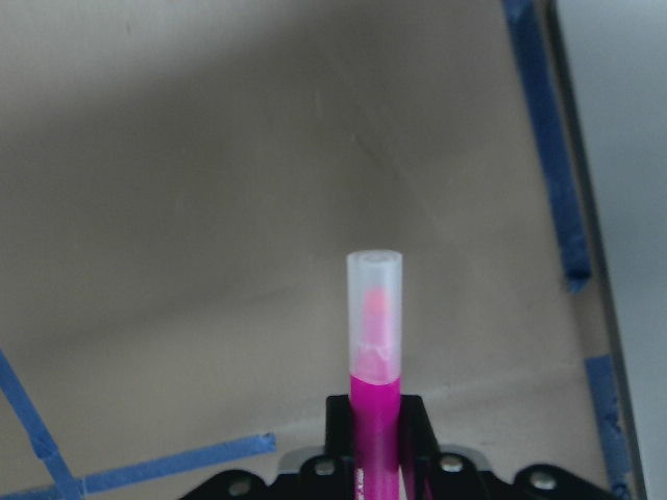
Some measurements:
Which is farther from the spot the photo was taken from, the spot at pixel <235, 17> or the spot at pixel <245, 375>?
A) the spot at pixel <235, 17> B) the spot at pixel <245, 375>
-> B) the spot at pixel <245, 375>
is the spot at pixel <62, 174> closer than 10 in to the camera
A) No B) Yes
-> B) Yes
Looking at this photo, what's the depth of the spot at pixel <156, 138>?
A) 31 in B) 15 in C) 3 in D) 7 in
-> D) 7 in
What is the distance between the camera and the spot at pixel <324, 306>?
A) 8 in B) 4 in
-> A) 8 in
